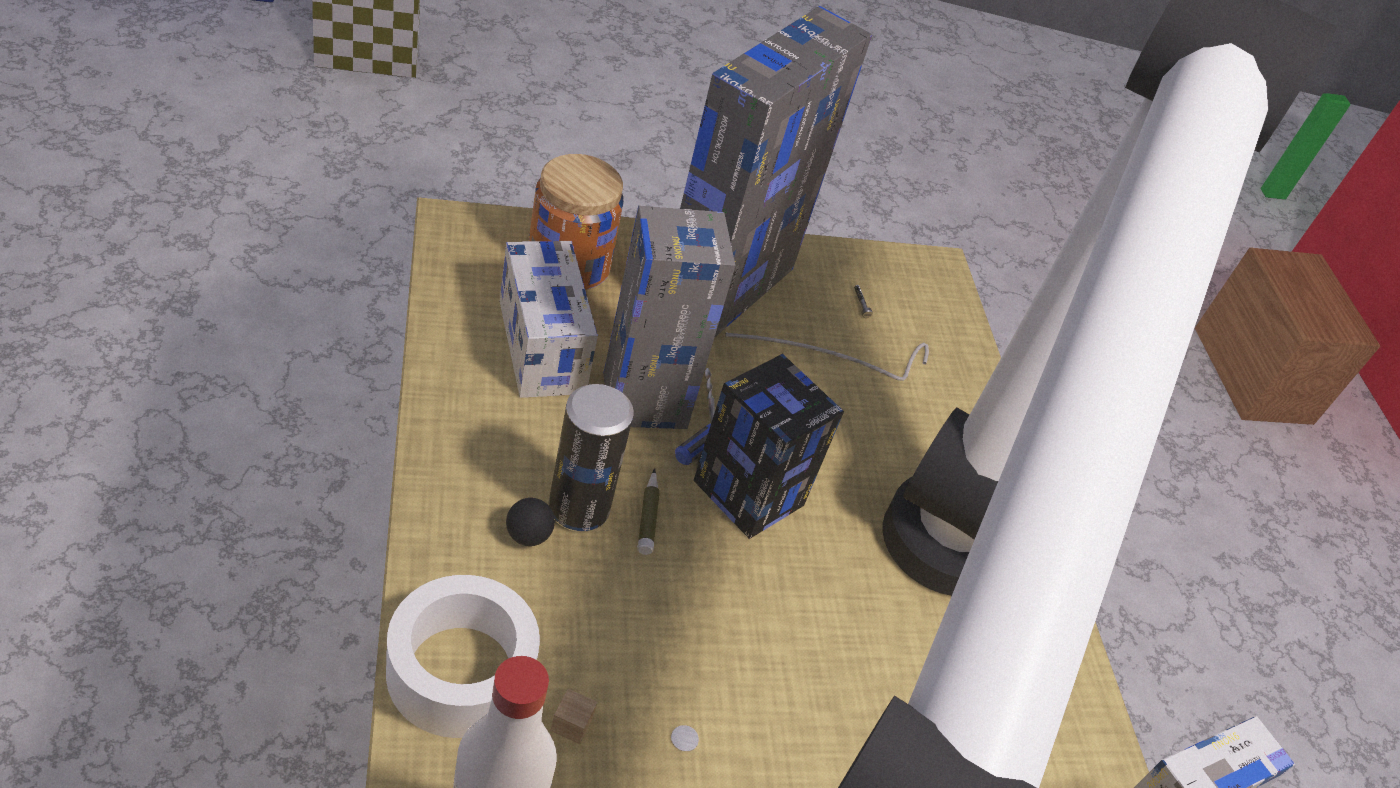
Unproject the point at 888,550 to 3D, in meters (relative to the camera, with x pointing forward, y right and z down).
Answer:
(1.098, 0.166, 0.138)

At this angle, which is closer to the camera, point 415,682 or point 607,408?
point 415,682

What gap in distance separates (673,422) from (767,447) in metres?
0.157

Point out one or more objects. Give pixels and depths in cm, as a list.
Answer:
- jar (580, 211): 117.2 cm

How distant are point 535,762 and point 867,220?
1.903 m

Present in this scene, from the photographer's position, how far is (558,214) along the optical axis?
3.862ft

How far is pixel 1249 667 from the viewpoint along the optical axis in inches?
75.50

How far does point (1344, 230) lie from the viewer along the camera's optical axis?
253.8 cm

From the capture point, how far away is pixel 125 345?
1.905m

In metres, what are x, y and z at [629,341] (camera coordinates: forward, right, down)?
(1.057, -0.060, -0.045)

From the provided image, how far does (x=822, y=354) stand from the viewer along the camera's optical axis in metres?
1.259

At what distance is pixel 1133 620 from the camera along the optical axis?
6.348 ft

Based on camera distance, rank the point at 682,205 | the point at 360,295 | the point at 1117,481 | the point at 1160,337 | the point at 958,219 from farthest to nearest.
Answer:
1. the point at 958,219
2. the point at 360,295
3. the point at 682,205
4. the point at 1160,337
5. the point at 1117,481

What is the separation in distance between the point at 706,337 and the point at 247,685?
87.7cm

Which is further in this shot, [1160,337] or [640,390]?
[640,390]

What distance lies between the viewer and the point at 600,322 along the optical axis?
122.6cm

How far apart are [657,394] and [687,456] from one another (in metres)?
0.061

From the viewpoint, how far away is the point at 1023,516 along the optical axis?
0.617 m
